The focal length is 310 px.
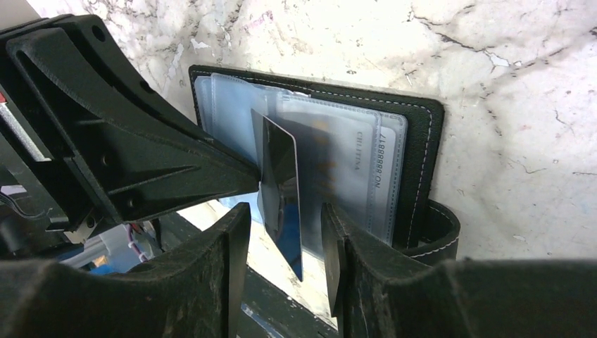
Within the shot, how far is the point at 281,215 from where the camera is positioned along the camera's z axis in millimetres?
174

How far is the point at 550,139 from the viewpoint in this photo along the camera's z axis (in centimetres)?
9.4

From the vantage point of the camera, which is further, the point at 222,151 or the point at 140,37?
the point at 140,37

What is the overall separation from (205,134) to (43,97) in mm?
72

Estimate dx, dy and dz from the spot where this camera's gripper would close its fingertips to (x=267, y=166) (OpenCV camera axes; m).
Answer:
(-0.012, -0.021, 0.023)

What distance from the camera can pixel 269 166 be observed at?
0.17m

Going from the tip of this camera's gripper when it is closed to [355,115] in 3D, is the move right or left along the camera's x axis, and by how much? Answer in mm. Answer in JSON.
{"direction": "right", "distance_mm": 29}

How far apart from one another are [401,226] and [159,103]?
14.0 cm

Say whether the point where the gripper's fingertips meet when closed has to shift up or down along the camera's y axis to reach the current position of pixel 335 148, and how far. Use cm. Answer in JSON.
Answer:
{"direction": "up", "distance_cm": 2.9}

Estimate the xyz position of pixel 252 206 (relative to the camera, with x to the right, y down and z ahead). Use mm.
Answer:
(-33, 24, 205)

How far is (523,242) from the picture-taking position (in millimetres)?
110

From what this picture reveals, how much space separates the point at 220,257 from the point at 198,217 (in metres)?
0.22

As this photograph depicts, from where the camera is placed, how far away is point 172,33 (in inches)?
8.06

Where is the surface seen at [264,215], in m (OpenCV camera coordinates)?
(-0.023, 0.029, 0.195)

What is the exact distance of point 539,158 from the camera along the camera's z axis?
0.10 meters

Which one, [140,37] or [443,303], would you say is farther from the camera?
[140,37]

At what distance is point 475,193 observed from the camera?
11.5 centimetres

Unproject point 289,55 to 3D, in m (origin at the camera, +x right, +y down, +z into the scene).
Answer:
(-0.005, -0.056, 0.148)

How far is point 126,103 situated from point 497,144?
16.1 cm

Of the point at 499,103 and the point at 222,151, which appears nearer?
the point at 499,103

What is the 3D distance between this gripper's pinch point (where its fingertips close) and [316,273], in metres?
0.07

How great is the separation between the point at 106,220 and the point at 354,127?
14.6cm

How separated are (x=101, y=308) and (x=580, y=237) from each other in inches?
5.18

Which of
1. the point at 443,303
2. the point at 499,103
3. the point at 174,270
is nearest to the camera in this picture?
the point at 443,303

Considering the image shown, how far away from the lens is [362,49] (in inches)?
4.82

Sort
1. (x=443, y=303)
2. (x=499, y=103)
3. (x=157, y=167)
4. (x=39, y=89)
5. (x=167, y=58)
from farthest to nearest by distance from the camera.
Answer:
(x=167, y=58)
(x=157, y=167)
(x=39, y=89)
(x=499, y=103)
(x=443, y=303)

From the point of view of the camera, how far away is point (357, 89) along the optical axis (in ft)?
0.43
